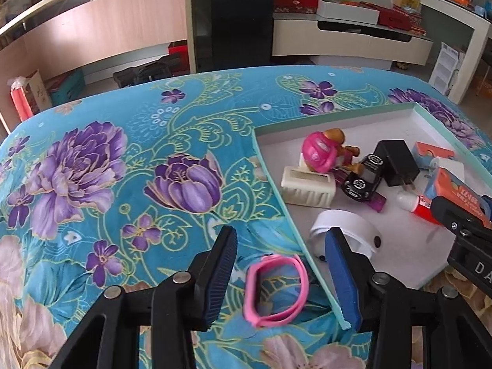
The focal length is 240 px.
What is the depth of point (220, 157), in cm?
28.4
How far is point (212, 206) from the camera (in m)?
0.24
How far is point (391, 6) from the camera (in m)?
1.51
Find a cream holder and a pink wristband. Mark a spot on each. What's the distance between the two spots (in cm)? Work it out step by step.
Cream holder: pixel (308, 186), depth ~ 21.8 cm
Pink wristband: pixel (276, 288), depth ~ 18.1 cm
Offset in the image plane ~ 8.7 cm
Depth offset = 21.8 - 18.1 = 3.7 cm
Straight-line distance = sqrt(offset in the image plane**2 + depth offset**2) = sqrt(8.7**2 + 3.7**2) = 9.5 cm
